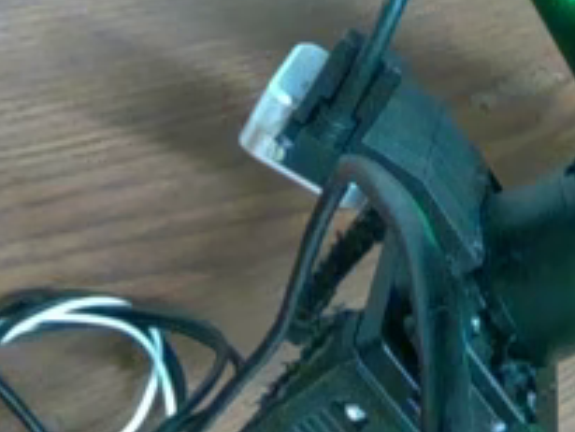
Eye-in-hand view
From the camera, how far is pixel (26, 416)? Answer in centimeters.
40.4
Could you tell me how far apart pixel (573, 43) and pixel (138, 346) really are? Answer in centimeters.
27.5
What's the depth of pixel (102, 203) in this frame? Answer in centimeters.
46.0
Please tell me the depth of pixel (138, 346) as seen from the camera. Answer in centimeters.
43.4
